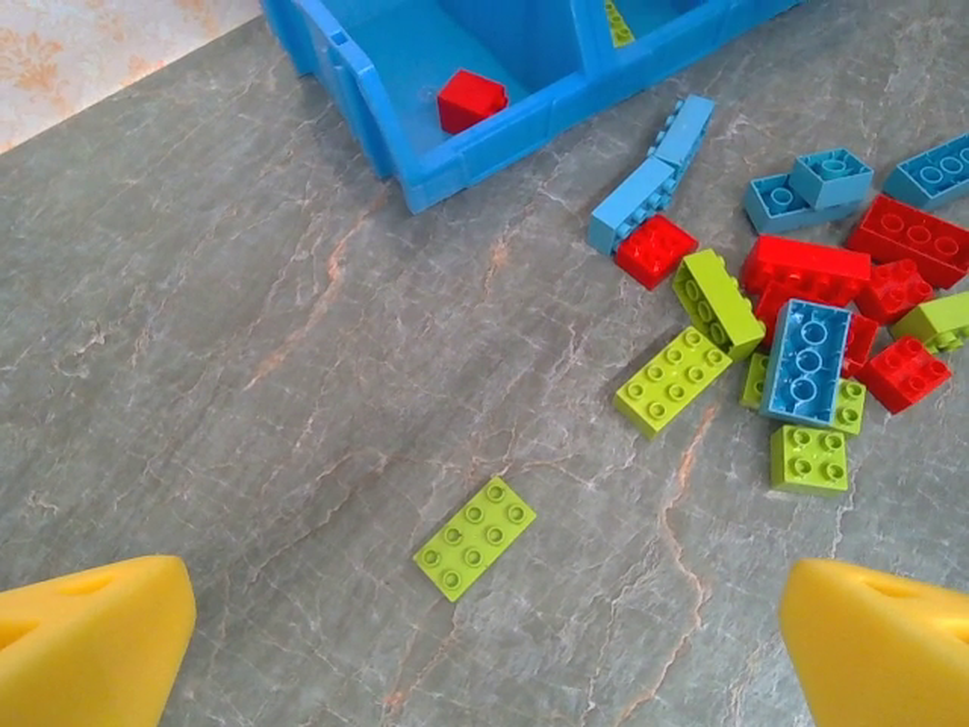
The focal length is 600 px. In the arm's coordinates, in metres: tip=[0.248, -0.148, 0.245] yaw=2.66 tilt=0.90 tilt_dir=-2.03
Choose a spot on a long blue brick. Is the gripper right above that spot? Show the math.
Long blue brick: at (927, 180)
Where the gripper would land: (503, 632)
Error right in the picture: about 0.276 m
Error up in the picture: about 0.262 m
Picture right, in the arm's axes = (cos(yaw), sin(yaw)) = (cos(2.66), sin(2.66)) = (-0.886, 0.463)
Picture up, in the arm's axes = (-sin(yaw), cos(yaw)) = (-0.463, -0.886)
Move = error right * picture right + error up * picture up = 0.276 * (-0.886, 0.463) + 0.262 * (-0.463, -0.886) = (-0.366, -0.104) m
New position = tip + move = (0.248, -0.148) + (-0.366, -0.104) = (-0.118, -0.252) m
Length of the move = sqrt((-0.366)^2 + (-0.104)^2) = 0.380 m
Lined up (within 0.02 m)? 0.380 >= 0.02, so no
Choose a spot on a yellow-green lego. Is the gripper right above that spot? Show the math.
Yellow-green lego: at (479, 533)
Where the gripper would land: (503, 632)
Error right in the picture: about -0.012 m
Error up in the picture: about 0.049 m
Picture right, in the arm's axes = (cos(yaw), sin(yaw)) = (cos(2.66), sin(2.66)) = (-0.886, 0.463)
Picture up, in the arm's axes = (-sin(yaw), cos(yaw)) = (-0.463, -0.886)
Move = error right * picture right + error up * picture up = -0.012 * (-0.886, 0.463) + 0.049 * (-0.463, -0.886) = (-0.012, -0.049) m
New position = tip + move = (0.248, -0.148) + (-0.012, -0.049) = (0.236, -0.197) m
Length of the move = sqrt((-0.012)^2 + (-0.049)^2) = 0.050 m
Lined up (within 0.02 m)? 0.050 >= 0.02, so no
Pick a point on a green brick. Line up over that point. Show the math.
Green brick: at (712, 296)
Where the gripper would land: (503, 632)
Error right in the picture: about 0.124 m
Error up in the picture: about 0.177 m
Picture right, in the arm's axes = (cos(yaw), sin(yaw)) = (cos(2.66), sin(2.66)) = (-0.886, 0.463)
Picture up, in the arm's axes = (-sin(yaw), cos(yaw)) = (-0.463, -0.886)
Move = error right * picture right + error up * picture up = 0.124 * (-0.886, 0.463) + 0.177 * (-0.463, -0.886) = (-0.192, -0.099) m
New position = tip + move = (0.248, -0.148) + (-0.192, -0.099) = (0.056, -0.247) m
Length of the move = sqrt((-0.192)^2 + (-0.099)^2) = 0.216 m
Lined up before moving (within 0.02 m)? 0.216 >= 0.02, so no
